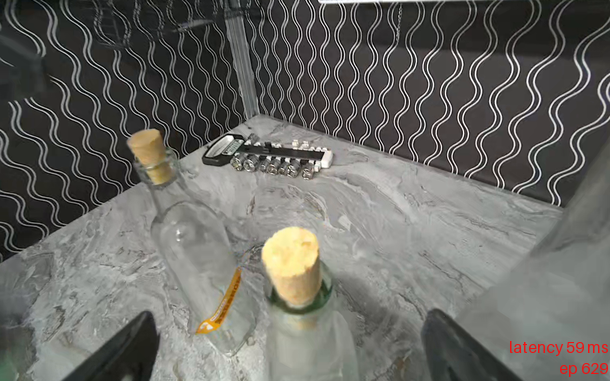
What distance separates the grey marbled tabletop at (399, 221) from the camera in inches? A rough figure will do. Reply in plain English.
Along the camera's viewing axis, the grey marbled tabletop at (399, 221) is 19 inches out.
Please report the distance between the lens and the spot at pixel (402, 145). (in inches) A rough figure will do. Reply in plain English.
The depth of the spot at pixel (402, 145) is 25 inches.
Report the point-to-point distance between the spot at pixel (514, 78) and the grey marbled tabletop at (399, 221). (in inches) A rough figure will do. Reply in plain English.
The estimated distance from the grey marbled tabletop at (399, 221) to the spot at pixel (514, 78) is 12 inches.
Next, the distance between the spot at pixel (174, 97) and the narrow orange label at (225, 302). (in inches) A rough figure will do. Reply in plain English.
A string stretched from the spot at pixel (174, 97) to the narrow orange label at (225, 302) would measure 23 inches.
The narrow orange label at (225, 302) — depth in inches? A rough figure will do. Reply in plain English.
The estimated depth of the narrow orange label at (225, 302) from the camera is 11 inches.
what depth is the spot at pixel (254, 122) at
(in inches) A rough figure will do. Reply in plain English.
The distance from the camera to the spot at pixel (254, 122) is 32 inches.
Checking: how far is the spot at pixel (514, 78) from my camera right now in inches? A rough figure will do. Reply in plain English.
The spot at pixel (514, 78) sits 18 inches from the camera.
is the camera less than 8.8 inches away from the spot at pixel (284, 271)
Yes
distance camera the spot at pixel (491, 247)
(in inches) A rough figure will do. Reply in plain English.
In this image, the depth of the spot at pixel (491, 247) is roughly 17 inches.
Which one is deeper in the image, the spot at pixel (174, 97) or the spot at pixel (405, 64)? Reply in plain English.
Between the spot at pixel (405, 64) and the spot at pixel (174, 97), the greater distance from the camera belongs to the spot at pixel (174, 97).
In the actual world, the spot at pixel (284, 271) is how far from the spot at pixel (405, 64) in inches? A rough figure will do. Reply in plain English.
The estimated distance from the spot at pixel (405, 64) to the spot at pixel (284, 271) is 22 inches.
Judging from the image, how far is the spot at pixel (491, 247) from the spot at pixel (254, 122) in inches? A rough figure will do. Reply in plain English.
The straight-line distance between the spot at pixel (491, 247) and the spot at pixel (254, 122) is 26 inches.
